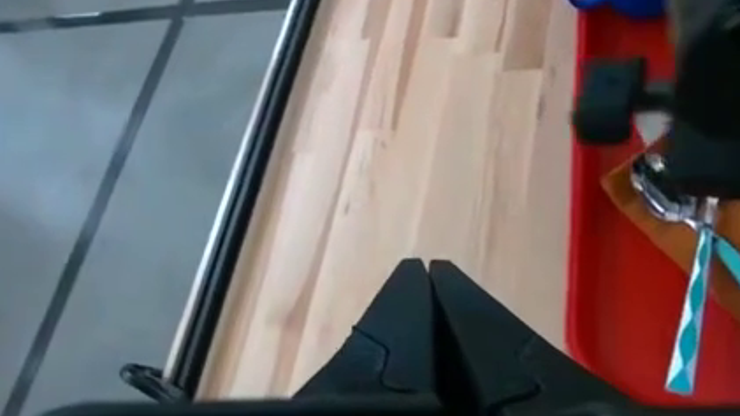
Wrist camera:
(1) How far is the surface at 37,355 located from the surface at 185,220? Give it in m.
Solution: 0.63 metres
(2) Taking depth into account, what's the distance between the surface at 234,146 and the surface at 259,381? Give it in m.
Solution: 1.41 metres
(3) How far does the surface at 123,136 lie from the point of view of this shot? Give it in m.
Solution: 2.07 metres
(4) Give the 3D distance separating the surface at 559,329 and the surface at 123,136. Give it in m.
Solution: 1.97 metres
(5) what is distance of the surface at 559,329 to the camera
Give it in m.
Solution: 0.43 metres
